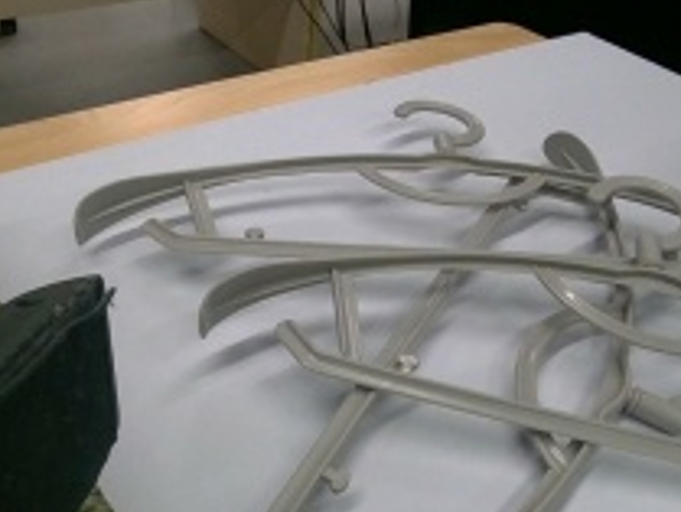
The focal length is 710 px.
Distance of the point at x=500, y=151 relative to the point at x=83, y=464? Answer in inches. Around 18.2 inches, point to point.
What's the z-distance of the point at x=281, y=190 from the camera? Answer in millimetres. Around 445 millimetres.
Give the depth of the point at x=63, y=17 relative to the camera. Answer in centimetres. About 212.8 centimetres.
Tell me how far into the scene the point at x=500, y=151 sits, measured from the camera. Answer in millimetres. Close to 511 millimetres.
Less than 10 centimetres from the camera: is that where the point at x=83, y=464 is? Yes
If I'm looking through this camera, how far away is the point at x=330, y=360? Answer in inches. I'd say 12.6 inches.
